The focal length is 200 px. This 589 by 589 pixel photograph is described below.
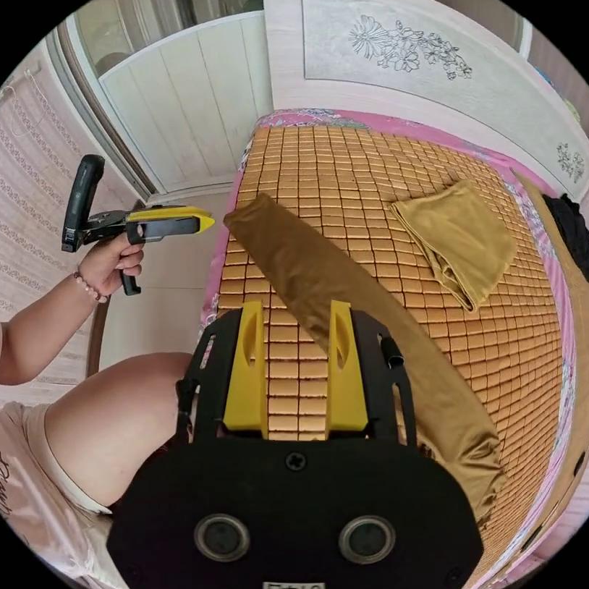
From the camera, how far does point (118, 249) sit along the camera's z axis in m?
0.206

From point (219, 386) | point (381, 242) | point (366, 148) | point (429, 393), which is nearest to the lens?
point (219, 386)

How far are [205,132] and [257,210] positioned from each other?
31.04 inches

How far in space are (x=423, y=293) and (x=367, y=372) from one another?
28.0 cm

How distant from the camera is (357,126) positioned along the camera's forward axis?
0.468 metres

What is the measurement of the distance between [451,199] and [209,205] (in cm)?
118.2

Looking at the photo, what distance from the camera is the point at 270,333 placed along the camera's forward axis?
10.90 inches

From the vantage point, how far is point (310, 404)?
241mm

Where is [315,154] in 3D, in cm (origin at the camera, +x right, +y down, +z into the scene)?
(4.9, -33.1, 41.5)

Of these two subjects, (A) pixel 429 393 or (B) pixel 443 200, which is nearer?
(A) pixel 429 393

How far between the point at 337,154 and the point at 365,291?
35.0cm

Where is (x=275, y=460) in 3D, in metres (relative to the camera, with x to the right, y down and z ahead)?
(-0.005, 0.043, 0.042)

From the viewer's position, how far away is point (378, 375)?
72 mm

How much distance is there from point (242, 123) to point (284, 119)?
1.095 ft

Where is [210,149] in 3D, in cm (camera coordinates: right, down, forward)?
(-42.1, -72.5, 81.8)

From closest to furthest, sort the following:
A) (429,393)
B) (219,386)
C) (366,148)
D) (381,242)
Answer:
(219,386), (429,393), (381,242), (366,148)

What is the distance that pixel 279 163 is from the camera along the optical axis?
1.337ft

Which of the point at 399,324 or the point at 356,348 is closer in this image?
the point at 356,348

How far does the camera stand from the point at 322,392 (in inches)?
9.67

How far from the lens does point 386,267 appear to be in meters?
0.301

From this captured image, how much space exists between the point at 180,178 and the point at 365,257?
1.216 m

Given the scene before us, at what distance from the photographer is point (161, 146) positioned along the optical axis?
29.38 inches

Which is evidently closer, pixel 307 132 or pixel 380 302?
pixel 380 302
